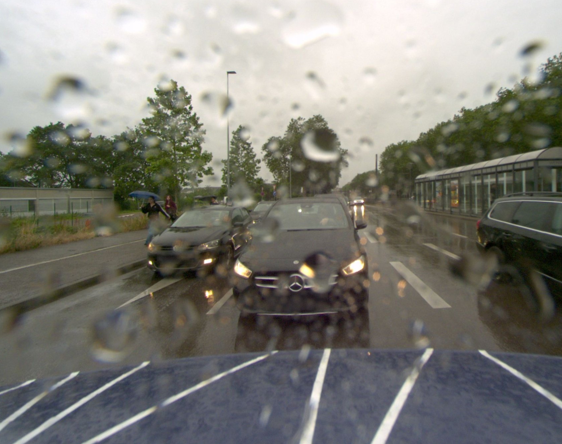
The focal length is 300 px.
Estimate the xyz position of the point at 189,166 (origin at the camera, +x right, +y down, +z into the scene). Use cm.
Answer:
(-525, -340, 1900)

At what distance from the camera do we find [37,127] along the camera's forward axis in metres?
62.6

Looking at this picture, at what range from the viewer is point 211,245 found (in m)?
6.55

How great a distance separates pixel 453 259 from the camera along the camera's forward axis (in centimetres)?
715

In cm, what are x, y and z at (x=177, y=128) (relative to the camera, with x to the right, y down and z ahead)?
(-663, -629, 2115)

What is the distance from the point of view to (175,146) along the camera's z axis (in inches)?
822

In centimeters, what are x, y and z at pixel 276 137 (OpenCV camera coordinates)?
(-38, -1678, 5948)

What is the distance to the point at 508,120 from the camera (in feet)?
99.0

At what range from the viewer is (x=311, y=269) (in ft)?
11.6

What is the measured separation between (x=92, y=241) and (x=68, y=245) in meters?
0.89

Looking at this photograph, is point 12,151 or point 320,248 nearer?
point 320,248

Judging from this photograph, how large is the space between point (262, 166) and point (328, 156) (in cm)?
3234

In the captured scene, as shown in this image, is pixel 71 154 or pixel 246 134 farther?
pixel 71 154

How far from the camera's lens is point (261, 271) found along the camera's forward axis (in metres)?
3.65

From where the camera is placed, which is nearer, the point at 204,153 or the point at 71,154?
the point at 204,153

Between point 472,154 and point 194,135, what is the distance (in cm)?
4986

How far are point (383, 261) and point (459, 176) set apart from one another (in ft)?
45.1

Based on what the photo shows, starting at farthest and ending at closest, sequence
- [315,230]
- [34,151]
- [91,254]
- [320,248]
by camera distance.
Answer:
[34,151] > [91,254] > [315,230] > [320,248]

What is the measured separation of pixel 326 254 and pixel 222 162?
2895 centimetres

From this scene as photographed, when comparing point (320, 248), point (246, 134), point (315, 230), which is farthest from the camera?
point (246, 134)

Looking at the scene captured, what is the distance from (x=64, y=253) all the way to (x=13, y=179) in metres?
71.1

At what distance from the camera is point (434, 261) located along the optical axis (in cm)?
703

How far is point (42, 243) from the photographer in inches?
411
